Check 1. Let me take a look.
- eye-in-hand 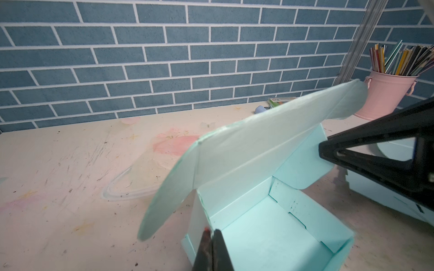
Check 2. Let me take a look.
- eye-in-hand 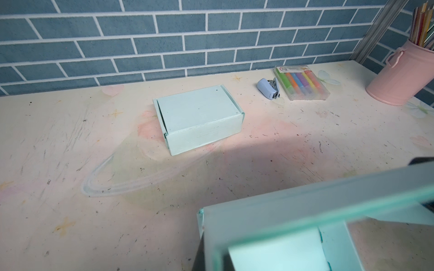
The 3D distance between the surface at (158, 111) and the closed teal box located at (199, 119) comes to 0.081 meters.
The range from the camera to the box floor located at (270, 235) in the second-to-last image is 0.196 meters.
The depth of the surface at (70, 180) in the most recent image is 0.237 meters.
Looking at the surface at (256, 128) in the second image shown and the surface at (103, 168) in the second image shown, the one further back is the surface at (256, 128) in the second image shown.
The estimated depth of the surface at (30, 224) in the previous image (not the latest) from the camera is 0.197 meters.
